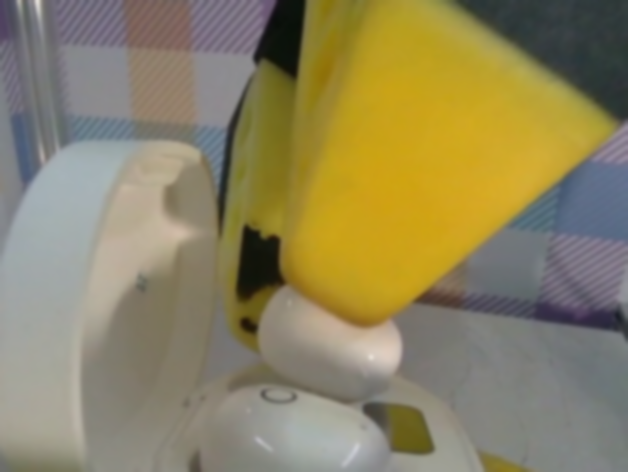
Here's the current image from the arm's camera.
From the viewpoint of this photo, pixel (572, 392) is 526 mm away.
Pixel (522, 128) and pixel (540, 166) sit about 5 mm from each other.
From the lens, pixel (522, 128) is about 65 mm away.
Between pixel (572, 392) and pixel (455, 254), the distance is 524 mm.
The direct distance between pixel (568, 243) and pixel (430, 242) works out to 680 mm.
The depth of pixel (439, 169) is 66 mm.
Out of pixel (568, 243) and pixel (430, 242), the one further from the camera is pixel (568, 243).
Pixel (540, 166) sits 65 mm from the camera.
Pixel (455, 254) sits 69 mm from the camera.
